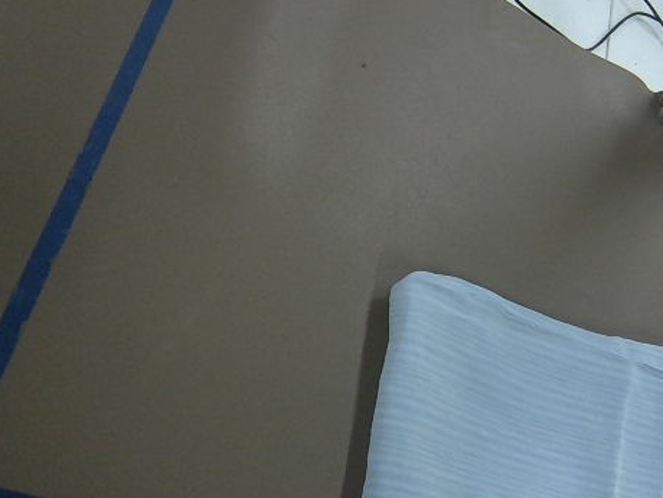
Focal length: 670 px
How much farther away does pixel (515, 23) sit than pixel (215, 363)? Round it. Reply in plain English. -> Just about 6 inches.
How much farther away does pixel (447, 114) sit than pixel (407, 335)? Round it. Reply in plain English. -> Just about 3 inches.
How much farther away does pixel (153, 68) sit than pixel (61, 312)? Round it. Reply in plain English. -> Just about 2 inches.
Work out how far pixel (521, 335) is from the camera's viewpoint. Round it. Reply in plain English. -> 16 inches.
Distance of pixel (215, 363) relative to pixel (515, 23)? Round it. Reply in plain English. -> Best guess: 13 inches.
